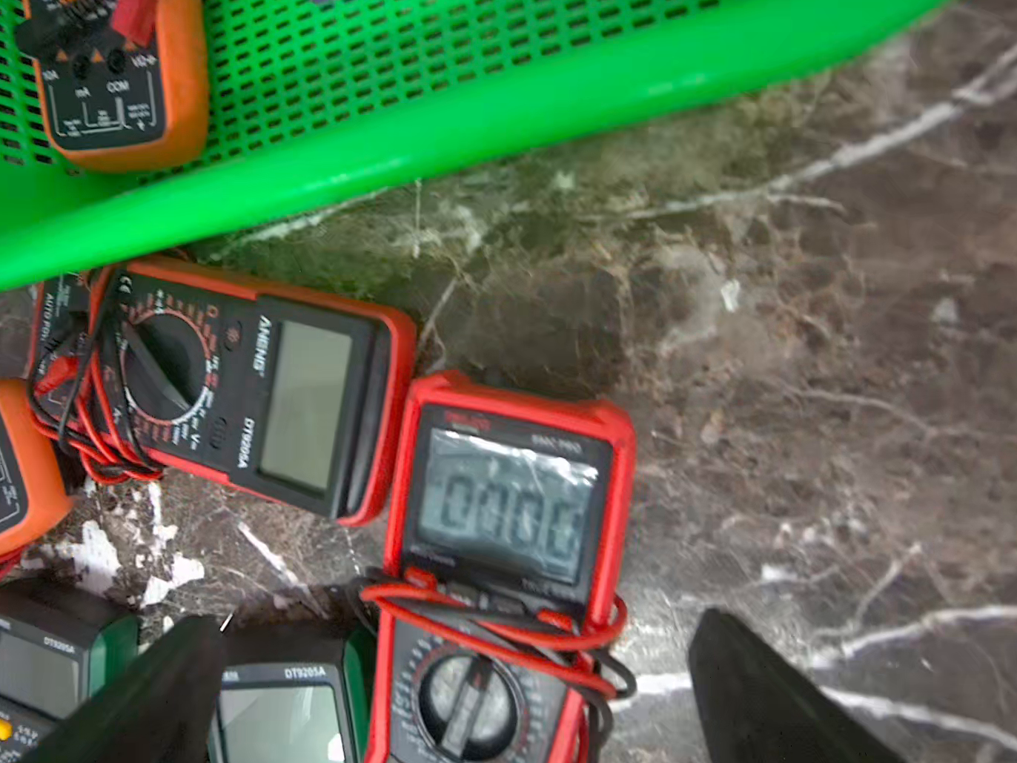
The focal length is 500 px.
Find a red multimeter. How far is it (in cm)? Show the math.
Pixel: (515, 467)
Edge pixels: (385, 586), (614, 591)
Span in pixels = sqrt((614 - 385)^2 + (591 - 586)^2) = 229 px
True span ≈ 7.6 cm
Distance = focal length * true span / span in pixels = 500 * 7.6 / 229 = 16.6 cm
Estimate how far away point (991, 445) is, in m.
0.171
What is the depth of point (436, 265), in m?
0.223
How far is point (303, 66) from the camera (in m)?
0.229
